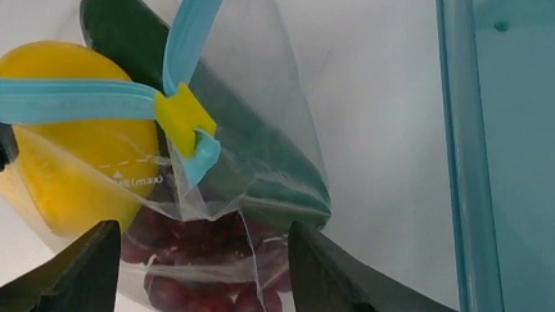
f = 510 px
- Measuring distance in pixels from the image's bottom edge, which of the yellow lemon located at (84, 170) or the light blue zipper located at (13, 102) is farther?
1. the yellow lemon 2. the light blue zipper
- 2
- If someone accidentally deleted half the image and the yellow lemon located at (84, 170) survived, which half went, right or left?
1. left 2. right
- 2
